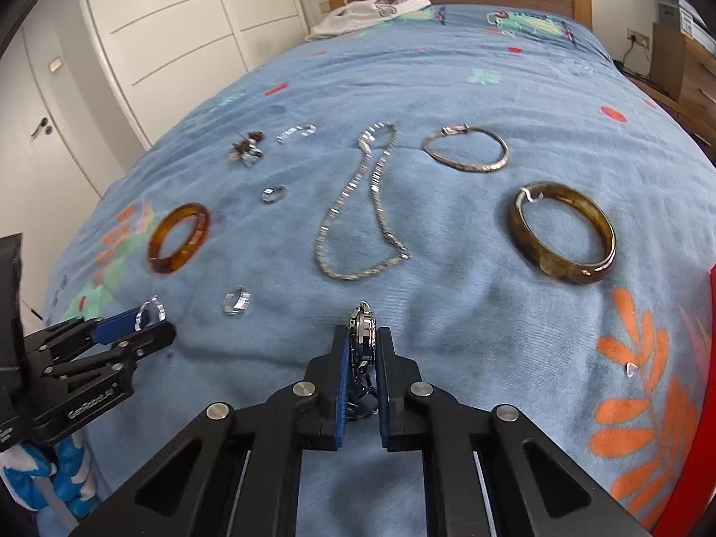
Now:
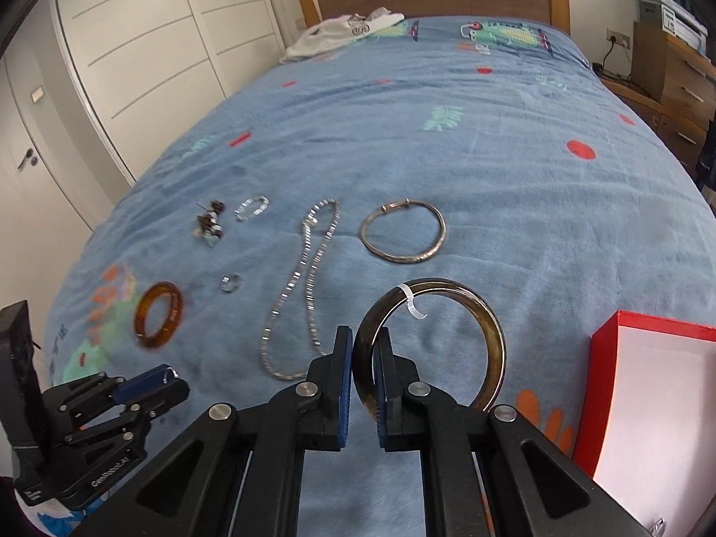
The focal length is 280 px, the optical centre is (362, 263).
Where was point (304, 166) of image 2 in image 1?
[352, 101]
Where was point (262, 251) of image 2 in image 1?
[313, 163]
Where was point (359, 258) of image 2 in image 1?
[428, 163]
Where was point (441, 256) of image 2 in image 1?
[510, 168]
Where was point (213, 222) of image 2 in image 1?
[252, 147]
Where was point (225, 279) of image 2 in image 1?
[268, 190]
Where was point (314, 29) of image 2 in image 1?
[341, 10]
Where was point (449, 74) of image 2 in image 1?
[482, 49]
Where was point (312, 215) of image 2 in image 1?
[367, 135]
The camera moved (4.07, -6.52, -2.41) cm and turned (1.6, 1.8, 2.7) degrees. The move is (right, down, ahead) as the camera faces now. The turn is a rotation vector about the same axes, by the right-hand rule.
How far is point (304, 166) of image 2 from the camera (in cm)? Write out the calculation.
In image 1: (352, 101)
Lens distortion: too large to triangulate
Estimated depth ≈ 32.1 cm
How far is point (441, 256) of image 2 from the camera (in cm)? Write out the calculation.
In image 1: (510, 168)
Lens distortion: too large to triangulate
Estimated depth ≈ 20.6 cm
